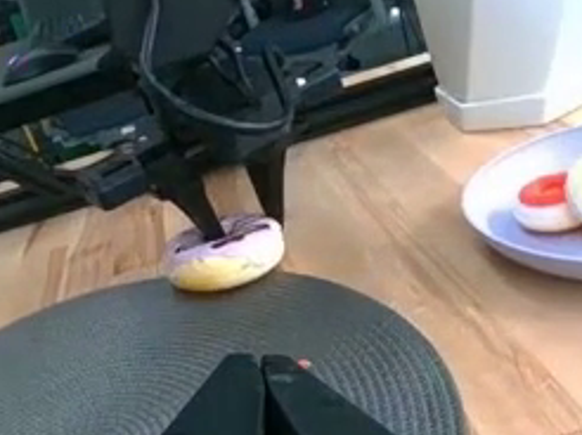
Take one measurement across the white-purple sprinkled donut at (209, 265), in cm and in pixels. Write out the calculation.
Physical span ≈ 7.9 cm
Edges: (167, 272), (282, 236)
Apparent span = √((282 - 167)² + (272 - 236)²) = 121 px
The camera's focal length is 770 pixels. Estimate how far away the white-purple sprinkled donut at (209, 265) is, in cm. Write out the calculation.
Depth = focal length · physical span / apparent span = 770 · 7.9 / 121 = 50.3 cm
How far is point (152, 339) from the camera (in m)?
0.479
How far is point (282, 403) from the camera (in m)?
0.087
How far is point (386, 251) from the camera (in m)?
0.496
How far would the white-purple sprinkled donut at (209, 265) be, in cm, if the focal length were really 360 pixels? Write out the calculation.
Depth = focal length · physical span / apparent span = 360 · 7.9 / 121 = 23.5 cm
